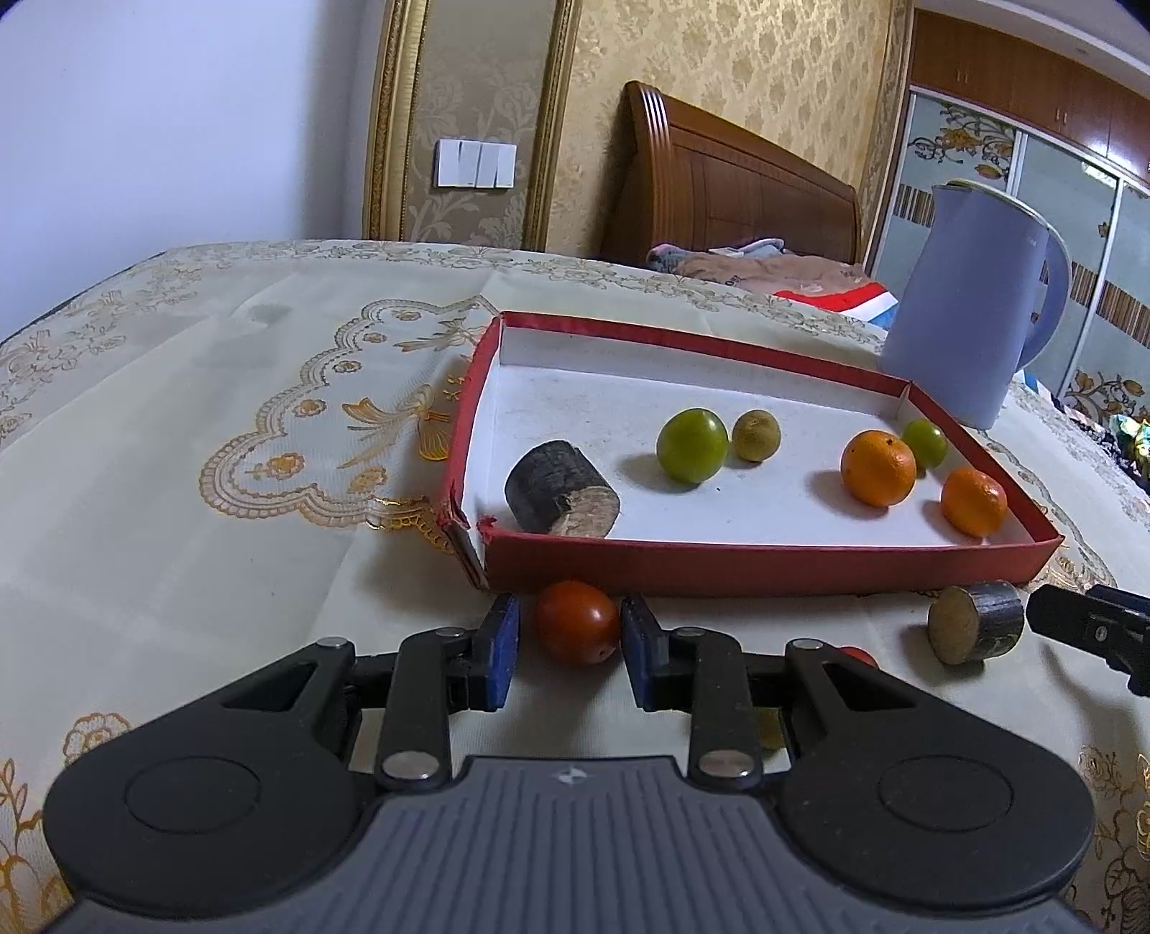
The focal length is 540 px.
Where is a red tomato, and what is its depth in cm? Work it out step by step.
Pixel: (577, 622)
Endpoints: (576, 581), (576, 666)
Size in the image = 666 - 581 = 85 px
Actual size ~ 2.4 cm
Distance from the camera = focal length * actual size / size in the image = 540 * 2.4 / 85 = 15.2 cm
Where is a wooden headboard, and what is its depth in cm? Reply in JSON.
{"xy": [734, 187], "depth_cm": 135.5}
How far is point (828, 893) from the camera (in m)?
0.037
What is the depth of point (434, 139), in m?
0.774
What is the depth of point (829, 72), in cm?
156.6
